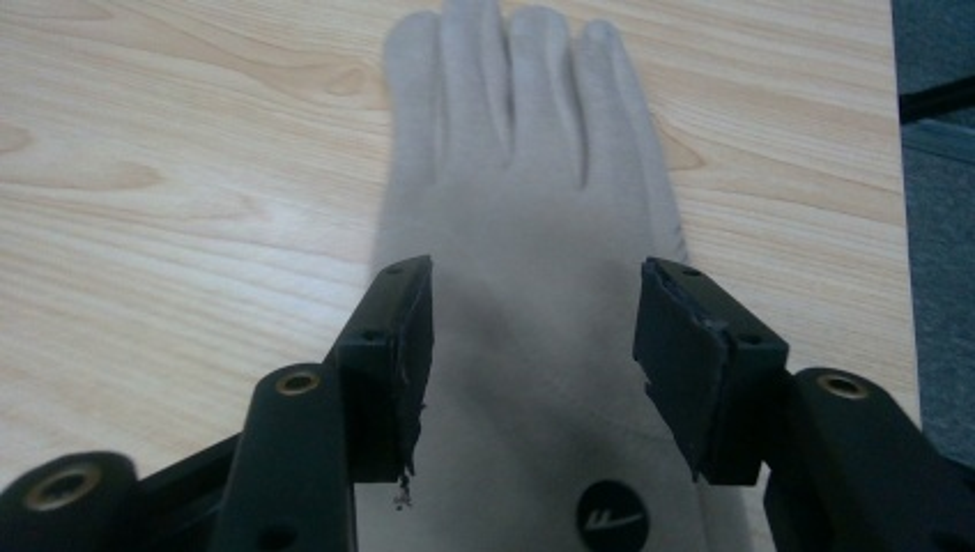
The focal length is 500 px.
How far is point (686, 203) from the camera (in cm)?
15.5
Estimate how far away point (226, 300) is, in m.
0.139
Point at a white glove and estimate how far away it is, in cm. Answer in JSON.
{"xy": [530, 198], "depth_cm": 13.8}
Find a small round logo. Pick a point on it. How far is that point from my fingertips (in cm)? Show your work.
Where the fingertips would meet: pixel (526, 304), depth ≈ 11.2 cm
Small round logo: pixel (610, 511), depth ≈ 9.1 cm
Forward = object depth − fingertip depth = 9.1 − 11.2 = -2.1 cm
Right of the fingertips ≈ 1.4 cm
Down from the fingertips ≈ 3.6 cm
Total distance = √(forward² + right² + down²) = √((-2.1)² + 1.4² + 3.6²) = 4.4 cm
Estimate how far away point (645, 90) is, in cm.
17.7
